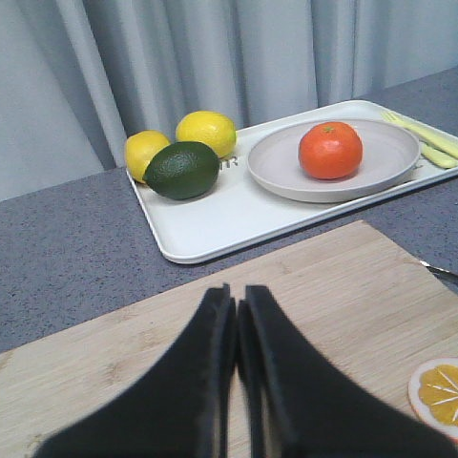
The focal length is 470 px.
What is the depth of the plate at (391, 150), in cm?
52.2
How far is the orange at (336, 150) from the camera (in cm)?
50.0
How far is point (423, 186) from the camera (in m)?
0.50
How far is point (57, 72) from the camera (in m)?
0.58
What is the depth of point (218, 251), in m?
0.43
